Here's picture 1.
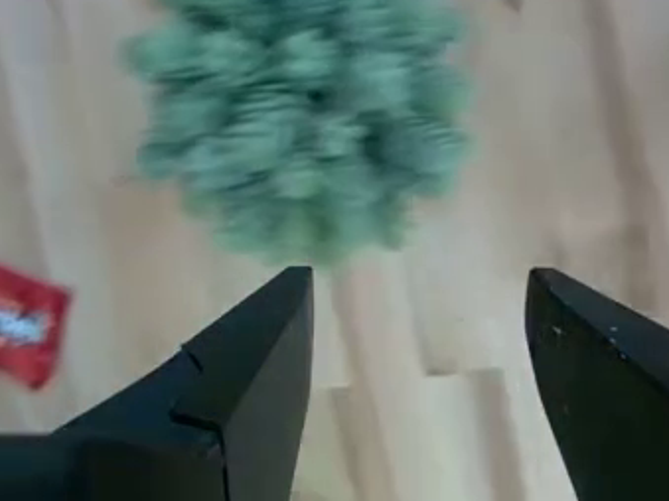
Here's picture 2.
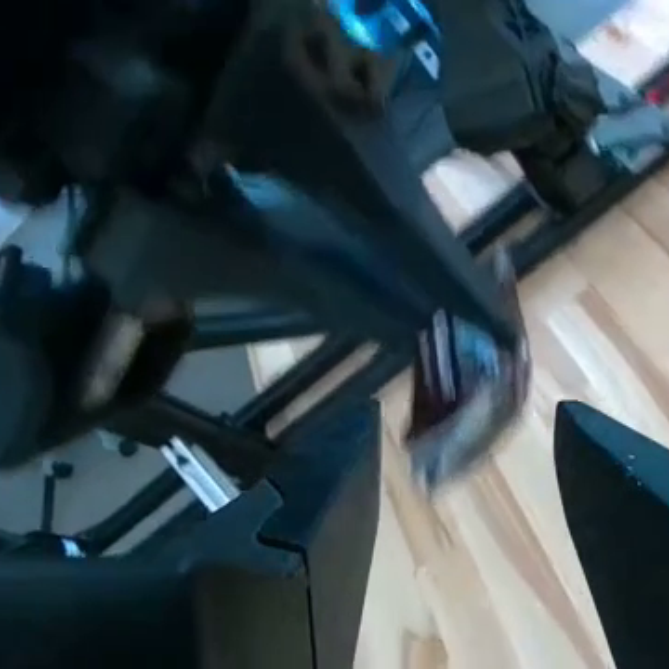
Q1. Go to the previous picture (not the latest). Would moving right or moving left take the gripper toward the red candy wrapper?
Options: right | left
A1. left

